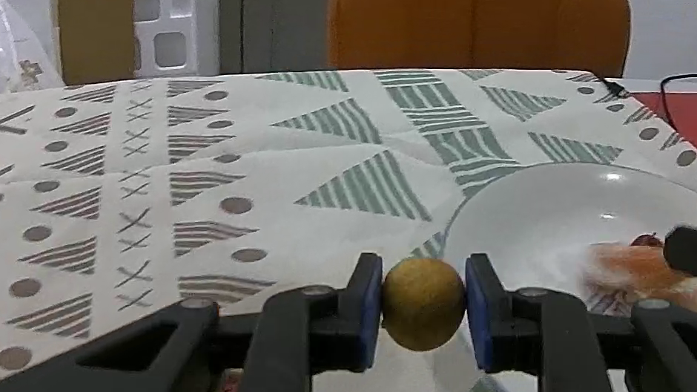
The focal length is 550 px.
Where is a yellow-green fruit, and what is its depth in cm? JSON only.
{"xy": [422, 291], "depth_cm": 12.9}
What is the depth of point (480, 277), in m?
0.126
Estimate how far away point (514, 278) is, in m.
0.279
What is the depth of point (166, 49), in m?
1.509
